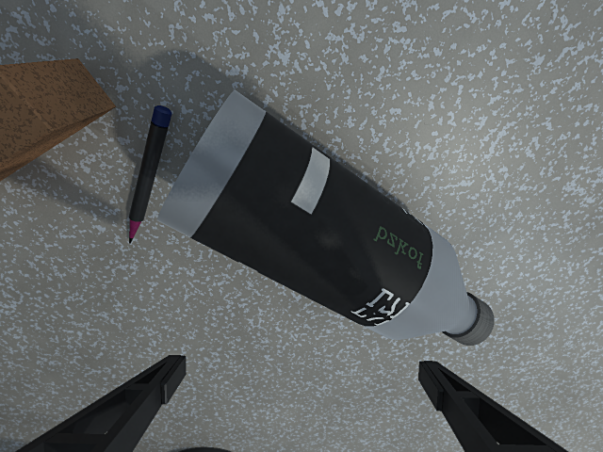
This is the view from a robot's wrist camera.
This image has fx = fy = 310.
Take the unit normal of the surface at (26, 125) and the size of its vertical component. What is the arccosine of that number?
0°
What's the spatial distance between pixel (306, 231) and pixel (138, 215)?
111 mm
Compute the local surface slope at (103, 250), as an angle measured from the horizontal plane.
0°
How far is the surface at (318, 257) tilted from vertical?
84°
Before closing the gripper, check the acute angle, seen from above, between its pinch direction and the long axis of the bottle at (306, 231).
35°
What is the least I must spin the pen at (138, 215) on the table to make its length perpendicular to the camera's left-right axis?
29°
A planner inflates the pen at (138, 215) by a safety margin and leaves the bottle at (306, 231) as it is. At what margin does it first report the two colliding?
18 mm
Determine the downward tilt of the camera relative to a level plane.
59°
